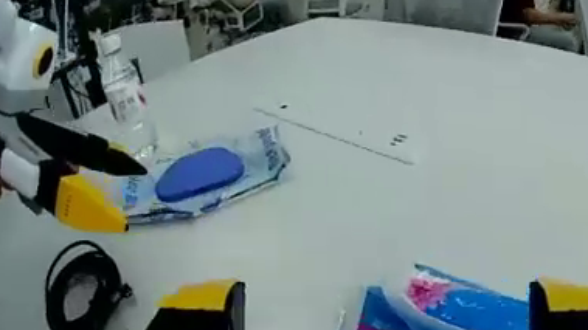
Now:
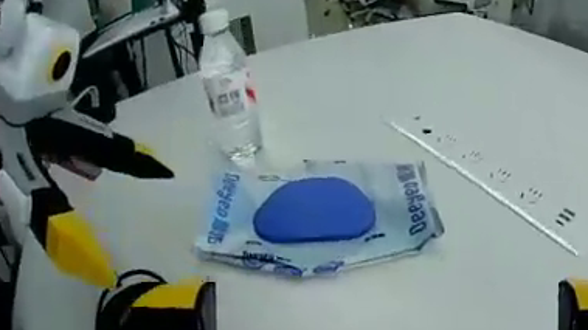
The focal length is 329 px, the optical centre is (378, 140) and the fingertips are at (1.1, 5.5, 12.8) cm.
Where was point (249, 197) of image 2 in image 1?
[150, 176]
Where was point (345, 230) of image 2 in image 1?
[221, 178]
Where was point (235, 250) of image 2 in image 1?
[143, 210]
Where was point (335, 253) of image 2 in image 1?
[216, 195]
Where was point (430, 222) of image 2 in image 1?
[280, 158]
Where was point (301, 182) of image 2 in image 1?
[188, 156]
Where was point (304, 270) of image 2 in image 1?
[194, 211]
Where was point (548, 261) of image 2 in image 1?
[385, 171]
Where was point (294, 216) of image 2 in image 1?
[183, 178]
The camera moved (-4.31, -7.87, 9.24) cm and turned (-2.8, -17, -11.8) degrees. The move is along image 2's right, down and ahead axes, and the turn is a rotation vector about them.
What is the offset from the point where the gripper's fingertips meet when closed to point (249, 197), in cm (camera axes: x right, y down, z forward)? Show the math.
Match in image 1: (150, 176)
Lens distortion: too large to triangulate
Depth ~ 30.6 cm
Right of the camera ~ -12.9 cm
Down from the camera ~ 5.7 cm
Offset = (right, down, depth) - fingertips = (-12.9, 5.7, 30.6) - (1.1, 5.5, 12.8) = (-14.0, 0.2, 17.8) cm
Would closing now pinch that exact spot? no
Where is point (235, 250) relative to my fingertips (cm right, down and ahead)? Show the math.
Match in image 1: (143, 210)
Lens distortion: too large to triangulate
Depth ~ 25.5 cm
Right of the camera ~ -12.5 cm
Down from the camera ~ 9.5 cm
Offset = (right, down, depth) - fingertips = (-12.5, 9.5, 25.5) - (1.1, 5.5, 12.8) = (-13.6, 4.0, 12.7) cm
Would closing now pinch that exact spot? no
